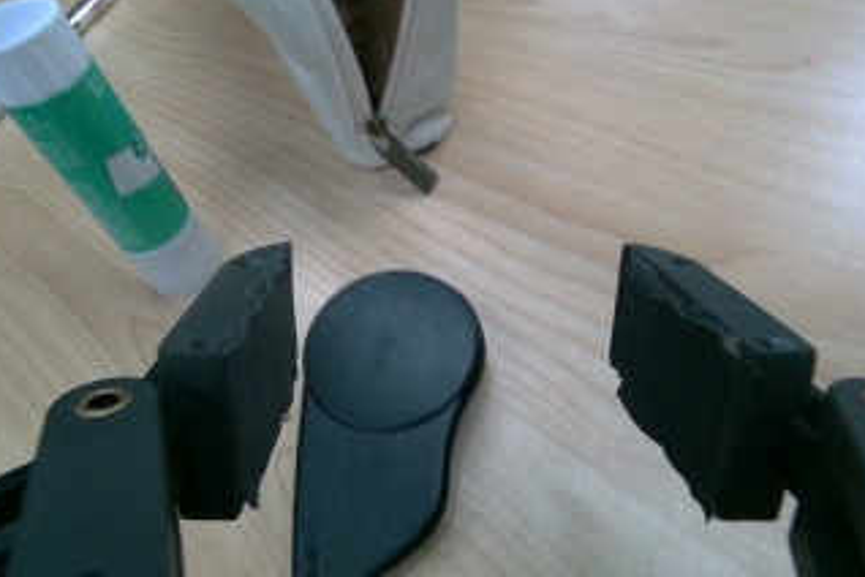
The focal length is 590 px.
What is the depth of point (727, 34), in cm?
23.8
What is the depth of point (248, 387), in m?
0.074
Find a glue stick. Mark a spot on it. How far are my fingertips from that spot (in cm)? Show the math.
Where the fingertips would meet: at (453, 284), depth ≈ 11.2 cm
Glue stick: at (17, 44), depth ≈ 13.0 cm
Forward = object depth − fingertip depth = 13.0 − 11.2 = 1.8 cm
Right of the fingertips ≈ -9.5 cm
Down from the fingertips ≈ -5.2 cm
Total distance = √(forward² + right² + down²) = √(1.8² + (-9.5)² + (-5.2)²) = 11.0 cm
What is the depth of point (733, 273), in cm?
17.1
